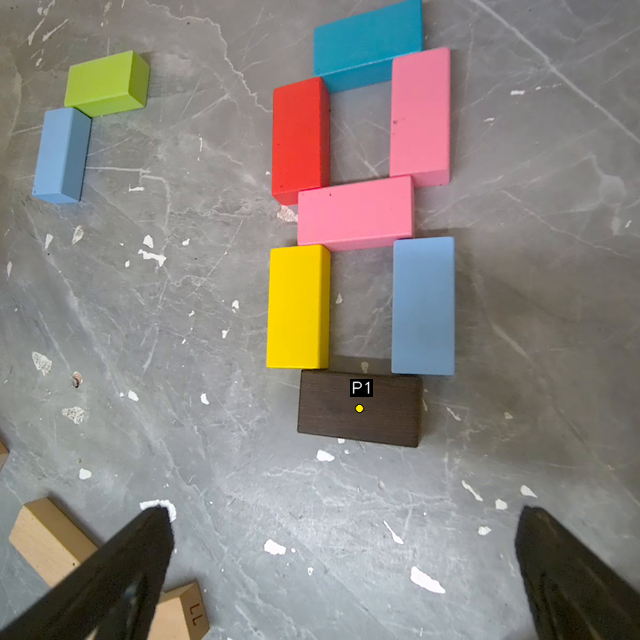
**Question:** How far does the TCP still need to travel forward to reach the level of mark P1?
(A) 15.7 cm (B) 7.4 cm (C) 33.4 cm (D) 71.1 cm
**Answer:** B

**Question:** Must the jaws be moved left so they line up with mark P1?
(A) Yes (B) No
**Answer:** B

